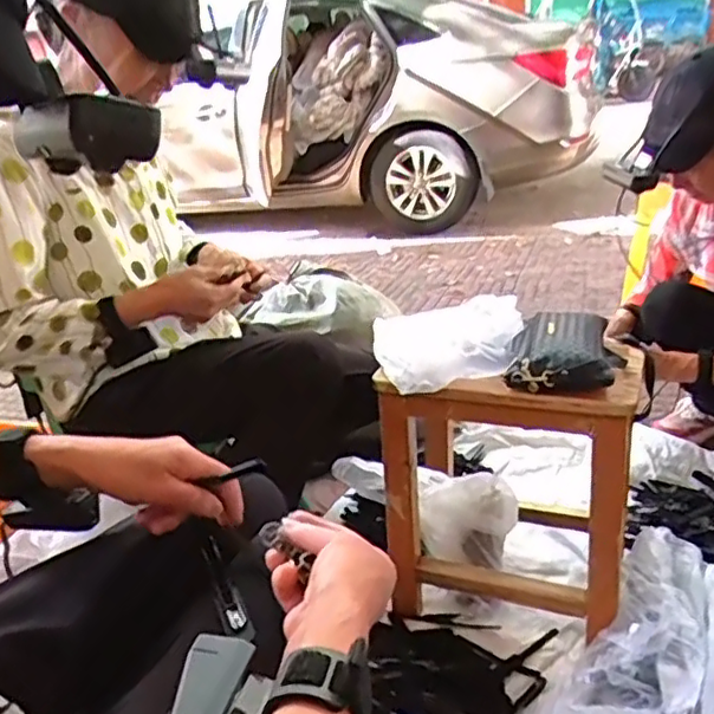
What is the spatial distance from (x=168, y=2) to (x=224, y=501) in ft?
2.048

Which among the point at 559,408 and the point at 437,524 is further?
the point at 437,524

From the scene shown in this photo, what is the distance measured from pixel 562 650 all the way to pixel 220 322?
2.319ft

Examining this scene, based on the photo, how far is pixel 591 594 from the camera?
0.894 metres

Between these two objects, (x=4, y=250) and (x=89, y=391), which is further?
(x=89, y=391)

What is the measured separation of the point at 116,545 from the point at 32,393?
2.023ft

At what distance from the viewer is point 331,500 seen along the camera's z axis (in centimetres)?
131.4

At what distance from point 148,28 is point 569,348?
643 millimetres

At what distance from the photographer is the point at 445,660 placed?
3.111 feet

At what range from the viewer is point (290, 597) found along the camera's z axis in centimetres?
43.5

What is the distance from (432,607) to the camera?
3.433 feet

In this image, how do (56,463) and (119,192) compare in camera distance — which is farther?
(119,192)

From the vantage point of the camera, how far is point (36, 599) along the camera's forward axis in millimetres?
510

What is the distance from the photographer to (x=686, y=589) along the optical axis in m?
0.876

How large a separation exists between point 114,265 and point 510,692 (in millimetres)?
768

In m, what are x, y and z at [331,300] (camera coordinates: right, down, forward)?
(-0.051, -0.113, 1.417)

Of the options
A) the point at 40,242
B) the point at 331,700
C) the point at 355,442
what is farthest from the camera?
the point at 355,442

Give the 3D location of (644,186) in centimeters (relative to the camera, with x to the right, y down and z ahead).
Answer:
(43.6, -25.9, 106.6)

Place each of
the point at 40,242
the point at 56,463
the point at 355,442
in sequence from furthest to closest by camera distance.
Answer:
1. the point at 355,442
2. the point at 40,242
3. the point at 56,463

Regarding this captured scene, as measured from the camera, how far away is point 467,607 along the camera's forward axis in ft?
3.371

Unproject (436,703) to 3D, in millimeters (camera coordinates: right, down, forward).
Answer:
(100, 434, 881)

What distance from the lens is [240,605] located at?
48.5 cm

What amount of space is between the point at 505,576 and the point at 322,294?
70.2cm
